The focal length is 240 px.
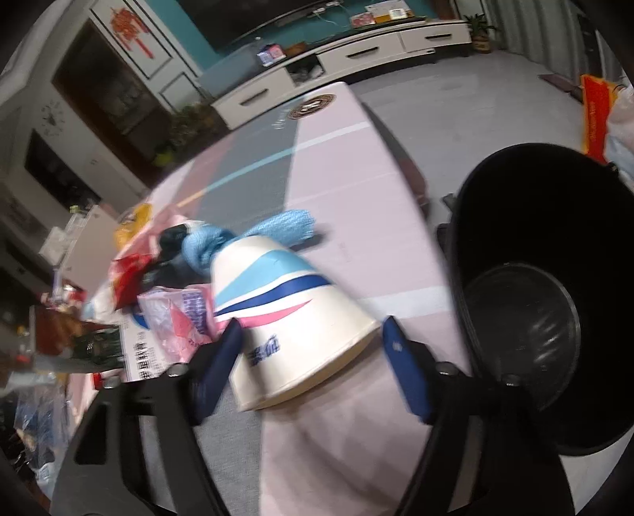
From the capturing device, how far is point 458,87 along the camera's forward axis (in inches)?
36.51

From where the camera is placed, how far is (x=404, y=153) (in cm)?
51.5

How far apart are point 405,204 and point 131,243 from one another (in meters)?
0.314

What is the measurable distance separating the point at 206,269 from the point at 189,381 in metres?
0.163

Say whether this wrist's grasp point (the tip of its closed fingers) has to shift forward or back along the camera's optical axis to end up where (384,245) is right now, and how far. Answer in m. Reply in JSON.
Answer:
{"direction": "forward", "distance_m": 0.028}

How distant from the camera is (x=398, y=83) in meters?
1.175

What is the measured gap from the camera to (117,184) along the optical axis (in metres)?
2.208

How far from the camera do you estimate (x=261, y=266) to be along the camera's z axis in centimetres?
13.2

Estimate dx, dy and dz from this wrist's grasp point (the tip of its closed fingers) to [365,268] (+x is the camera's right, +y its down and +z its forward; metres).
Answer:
(0.032, -0.030, 0.026)

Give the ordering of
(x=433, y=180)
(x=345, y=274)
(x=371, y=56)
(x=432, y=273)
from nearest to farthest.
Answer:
1. (x=432, y=273)
2. (x=345, y=274)
3. (x=433, y=180)
4. (x=371, y=56)

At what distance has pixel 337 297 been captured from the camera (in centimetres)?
11.9

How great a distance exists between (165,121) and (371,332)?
3720 mm

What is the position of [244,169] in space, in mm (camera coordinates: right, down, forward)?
(-96, -122, 313)

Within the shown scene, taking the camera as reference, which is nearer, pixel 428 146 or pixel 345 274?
pixel 345 274

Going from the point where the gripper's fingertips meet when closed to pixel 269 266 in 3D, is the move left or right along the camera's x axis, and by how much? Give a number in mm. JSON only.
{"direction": "left", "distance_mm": 25}

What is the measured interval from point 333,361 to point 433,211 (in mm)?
662

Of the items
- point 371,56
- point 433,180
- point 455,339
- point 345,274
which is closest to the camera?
point 455,339

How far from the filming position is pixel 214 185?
33.4 cm

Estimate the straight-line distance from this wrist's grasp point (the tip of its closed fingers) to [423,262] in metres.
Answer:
0.075

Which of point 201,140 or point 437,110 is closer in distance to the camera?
point 437,110

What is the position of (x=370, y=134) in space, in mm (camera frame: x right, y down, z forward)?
(61, -132, 233)

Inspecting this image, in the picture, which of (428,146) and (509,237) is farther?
(428,146)

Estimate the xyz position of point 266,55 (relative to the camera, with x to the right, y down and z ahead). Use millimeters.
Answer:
(-336, -1429, 1263)

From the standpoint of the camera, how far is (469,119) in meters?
0.769

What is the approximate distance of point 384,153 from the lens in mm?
207

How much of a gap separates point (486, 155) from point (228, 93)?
1678 millimetres

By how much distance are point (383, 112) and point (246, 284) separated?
4.097ft
